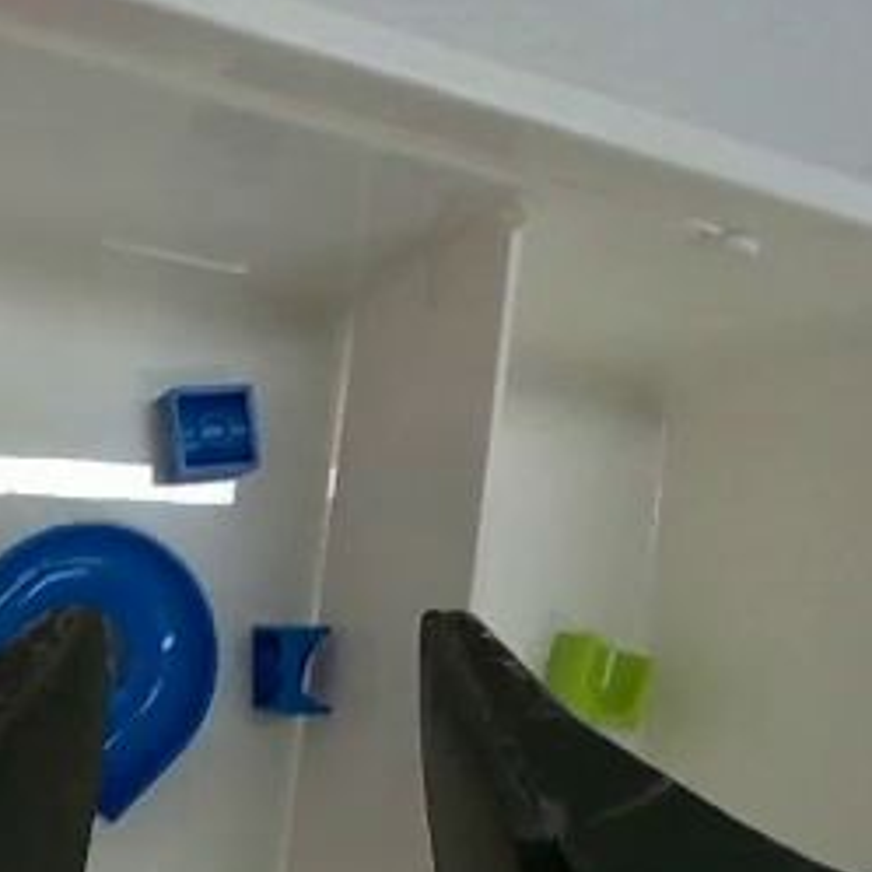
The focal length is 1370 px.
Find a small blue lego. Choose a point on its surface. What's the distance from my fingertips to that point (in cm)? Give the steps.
Where the fingertips would meet: at (279, 639), depth ~ 14.9 cm
Small blue lego: at (281, 653), depth ~ 24.6 cm
Forward = object depth - fingertip depth = 24.6 - 14.9 = 9.7 cm
Right of the fingertips ~ -0.3 cm
Down from the fingertips ~ 1.3 cm
Distance = sqrt(forward**2 + right**2 + down**2) = sqrt(9.7**2 + (-0.3)**2 + 1.3**2) = 9.8 cm
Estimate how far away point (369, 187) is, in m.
0.208
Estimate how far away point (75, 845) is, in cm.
12.7
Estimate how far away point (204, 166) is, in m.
0.207
